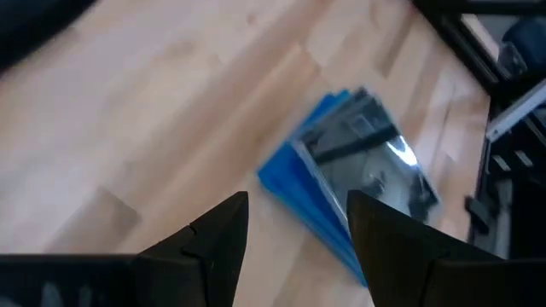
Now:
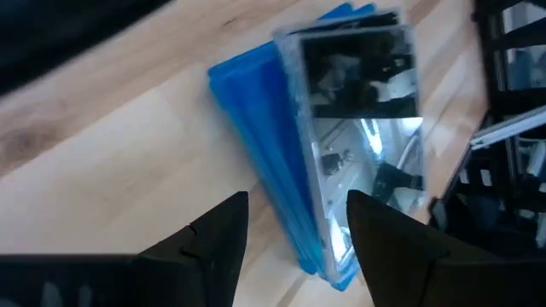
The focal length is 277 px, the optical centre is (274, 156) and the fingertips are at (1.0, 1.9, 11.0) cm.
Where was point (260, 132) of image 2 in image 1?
[298, 199]
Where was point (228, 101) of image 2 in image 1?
[274, 187]
